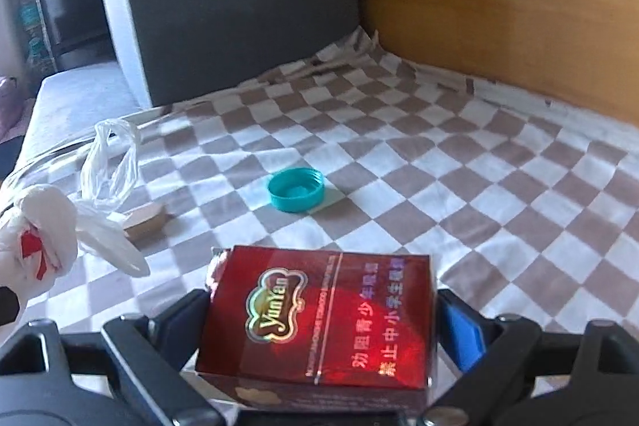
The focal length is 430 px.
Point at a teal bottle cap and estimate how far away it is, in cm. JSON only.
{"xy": [295, 189], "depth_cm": 37.4}
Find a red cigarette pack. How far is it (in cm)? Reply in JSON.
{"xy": [321, 321], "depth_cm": 11.5}
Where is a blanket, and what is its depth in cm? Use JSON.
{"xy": [516, 206], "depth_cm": 32.5}
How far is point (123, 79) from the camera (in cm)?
82.5
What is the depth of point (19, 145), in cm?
110.5
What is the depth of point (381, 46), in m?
0.65
